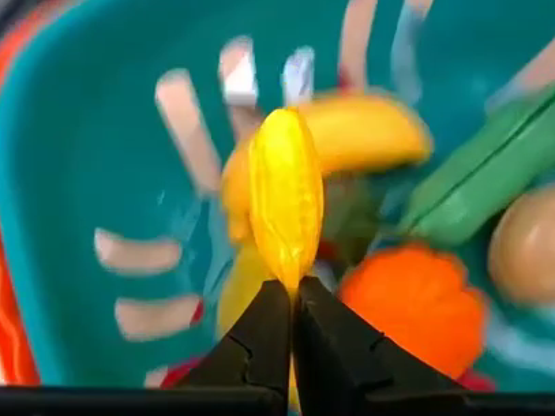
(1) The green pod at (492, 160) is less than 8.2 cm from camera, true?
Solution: no
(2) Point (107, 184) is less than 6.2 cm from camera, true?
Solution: no
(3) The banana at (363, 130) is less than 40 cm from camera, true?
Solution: yes
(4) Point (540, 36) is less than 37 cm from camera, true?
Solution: yes
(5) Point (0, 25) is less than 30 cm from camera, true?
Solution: yes
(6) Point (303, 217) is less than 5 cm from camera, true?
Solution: no
